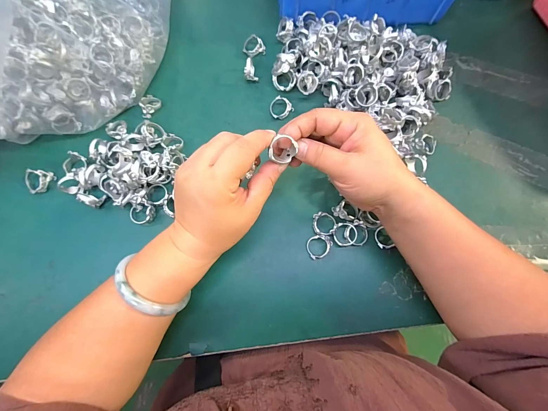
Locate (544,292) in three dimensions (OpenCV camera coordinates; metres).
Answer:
(0.221, 0.071, 0.221)

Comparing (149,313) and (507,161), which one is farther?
(507,161)

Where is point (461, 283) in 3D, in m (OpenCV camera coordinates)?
(0.162, 0.067, 0.233)

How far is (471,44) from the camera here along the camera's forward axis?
400mm

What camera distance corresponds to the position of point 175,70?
35.9cm

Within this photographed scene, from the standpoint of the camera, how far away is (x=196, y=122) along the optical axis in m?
0.343

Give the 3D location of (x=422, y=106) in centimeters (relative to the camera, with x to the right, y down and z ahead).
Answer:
(17.7, -11.8, 32.3)

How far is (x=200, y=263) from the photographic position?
0.749 ft

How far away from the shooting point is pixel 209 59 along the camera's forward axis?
36.6cm

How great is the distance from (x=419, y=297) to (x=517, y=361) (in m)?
0.088

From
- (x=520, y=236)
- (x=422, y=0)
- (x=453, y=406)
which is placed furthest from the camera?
(x=422, y=0)

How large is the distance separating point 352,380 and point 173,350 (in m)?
0.179

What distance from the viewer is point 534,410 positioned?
0.178m

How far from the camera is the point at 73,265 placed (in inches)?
11.75

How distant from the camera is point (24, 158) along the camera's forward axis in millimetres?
318

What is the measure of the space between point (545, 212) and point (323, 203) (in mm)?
260

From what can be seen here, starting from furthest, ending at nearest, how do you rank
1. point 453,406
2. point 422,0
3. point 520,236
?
point 422,0, point 520,236, point 453,406

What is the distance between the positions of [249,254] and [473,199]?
27.2 centimetres

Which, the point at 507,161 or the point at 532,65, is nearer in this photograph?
the point at 507,161

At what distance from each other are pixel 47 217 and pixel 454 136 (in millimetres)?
492

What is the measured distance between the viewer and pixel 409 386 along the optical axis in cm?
19.5

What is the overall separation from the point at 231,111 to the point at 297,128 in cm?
15.5

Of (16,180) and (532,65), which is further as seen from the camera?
(532,65)
